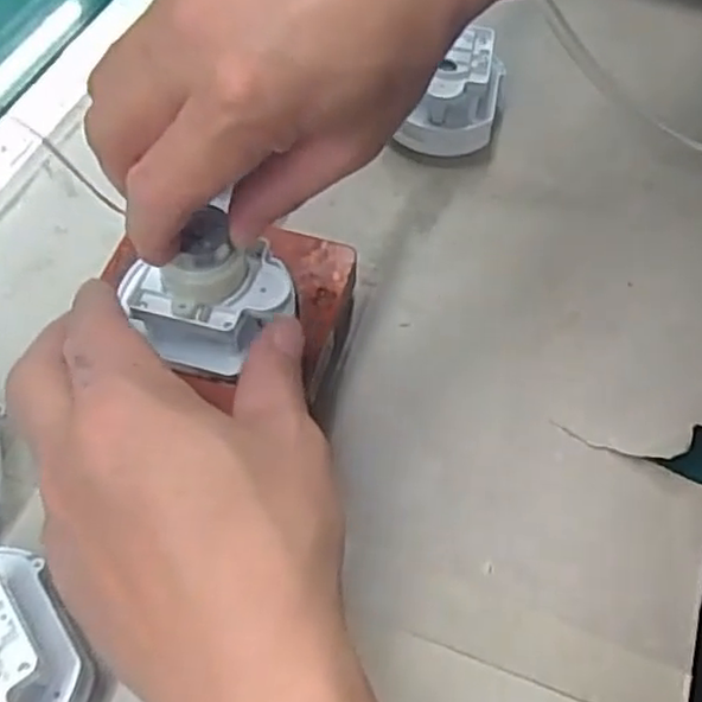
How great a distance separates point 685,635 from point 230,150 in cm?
24.1

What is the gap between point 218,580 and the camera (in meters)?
0.208

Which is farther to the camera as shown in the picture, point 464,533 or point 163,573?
point 464,533

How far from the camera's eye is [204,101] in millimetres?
216

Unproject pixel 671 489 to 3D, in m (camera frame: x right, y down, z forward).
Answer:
(0.133, 0.056, 0.325)

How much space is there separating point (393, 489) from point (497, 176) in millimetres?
179

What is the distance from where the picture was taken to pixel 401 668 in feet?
0.981

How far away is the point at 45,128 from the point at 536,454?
294 mm

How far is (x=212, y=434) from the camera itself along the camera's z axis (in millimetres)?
225

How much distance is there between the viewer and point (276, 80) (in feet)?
0.700

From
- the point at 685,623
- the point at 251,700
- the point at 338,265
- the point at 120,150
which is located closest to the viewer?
the point at 251,700

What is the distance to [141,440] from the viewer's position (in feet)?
0.726

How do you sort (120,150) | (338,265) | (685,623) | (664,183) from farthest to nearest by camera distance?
(664,183), (338,265), (685,623), (120,150)

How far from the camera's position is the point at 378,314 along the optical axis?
368mm

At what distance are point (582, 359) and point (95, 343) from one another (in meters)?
0.215

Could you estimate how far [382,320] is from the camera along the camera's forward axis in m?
0.367

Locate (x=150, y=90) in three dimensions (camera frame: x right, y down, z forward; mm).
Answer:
(-58, -76, 228)

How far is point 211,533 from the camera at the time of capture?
21.3cm

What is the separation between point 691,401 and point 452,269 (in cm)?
12.5

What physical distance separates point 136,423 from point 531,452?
17.7cm

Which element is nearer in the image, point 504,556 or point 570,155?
point 504,556

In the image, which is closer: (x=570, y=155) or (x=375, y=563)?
(x=375, y=563)

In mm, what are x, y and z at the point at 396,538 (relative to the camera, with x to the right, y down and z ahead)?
(19, 72, 318)
